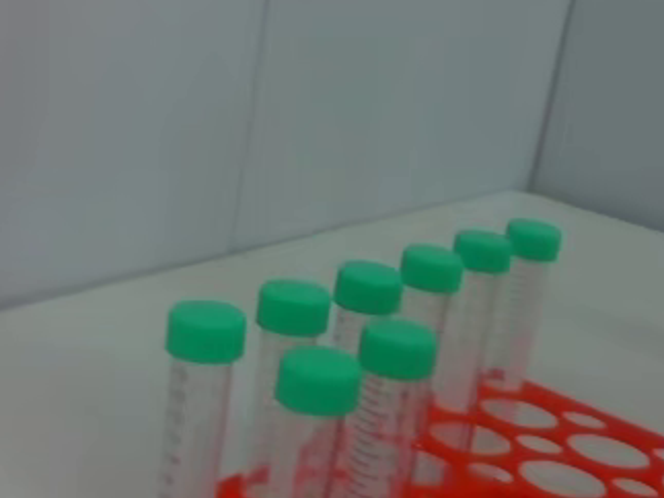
Q: hey which is further back, the surface at (364, 266) or the surface at (257, 64)
A. the surface at (364, 266) B. the surface at (257, 64)
A: B. the surface at (257, 64)
Q: Camera-to-surface at (99, 447) range?
A. 0.49 m B. 0.24 m
A: A. 0.49 m
Q: Tell me the distance from the viewpoint to the surface at (44, 149).
A. 1.49 m B. 0.60 m C. 0.94 m D. 0.38 m
A: B. 0.60 m
Q: Of the surface at (109, 490) and the surface at (533, 494), which lies nearer to the camera?
A. the surface at (109, 490) B. the surface at (533, 494)
A: B. the surface at (533, 494)
